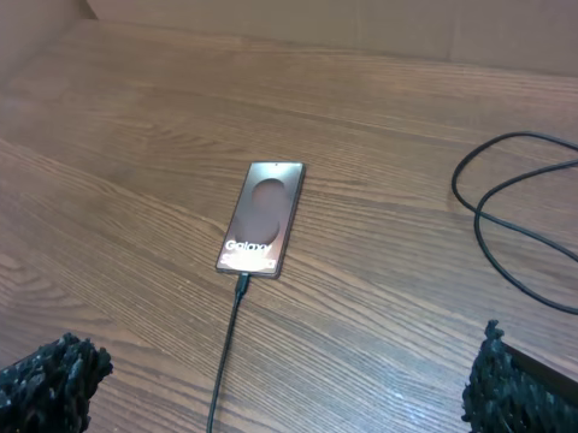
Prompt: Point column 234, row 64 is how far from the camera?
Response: about 27.5 inches

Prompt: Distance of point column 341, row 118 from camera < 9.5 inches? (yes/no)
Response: no

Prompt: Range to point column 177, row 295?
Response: about 17.9 inches

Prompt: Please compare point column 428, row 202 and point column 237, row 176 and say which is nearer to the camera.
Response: point column 428, row 202

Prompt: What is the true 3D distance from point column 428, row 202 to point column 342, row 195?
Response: about 4.0 inches

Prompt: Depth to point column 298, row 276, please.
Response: about 17.2 inches

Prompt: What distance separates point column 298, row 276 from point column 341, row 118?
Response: about 9.9 inches

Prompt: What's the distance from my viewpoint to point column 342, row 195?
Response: about 19.1 inches

